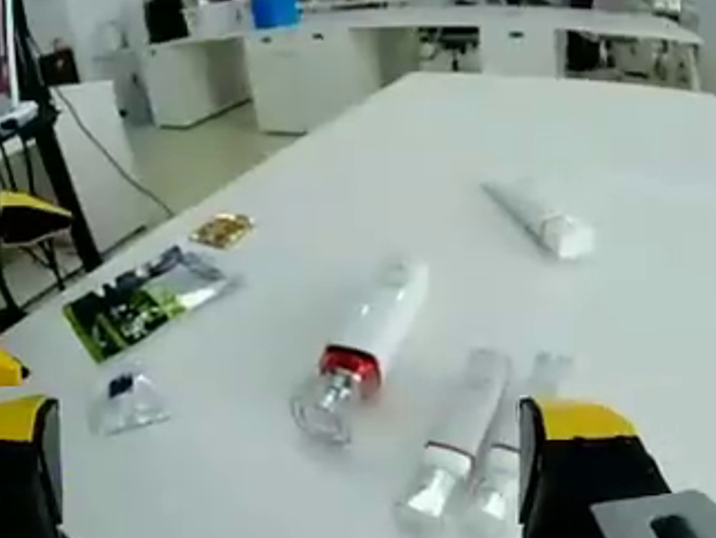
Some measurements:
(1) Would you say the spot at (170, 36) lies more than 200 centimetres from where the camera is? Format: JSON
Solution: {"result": true}
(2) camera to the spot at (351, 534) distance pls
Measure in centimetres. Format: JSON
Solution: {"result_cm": 22.4}
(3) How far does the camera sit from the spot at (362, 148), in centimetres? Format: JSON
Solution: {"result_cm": 69.5}
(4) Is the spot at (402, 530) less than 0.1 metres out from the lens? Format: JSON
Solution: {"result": false}
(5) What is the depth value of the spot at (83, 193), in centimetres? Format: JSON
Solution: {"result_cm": 176.2}
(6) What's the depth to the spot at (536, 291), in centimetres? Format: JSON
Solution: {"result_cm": 37.8}
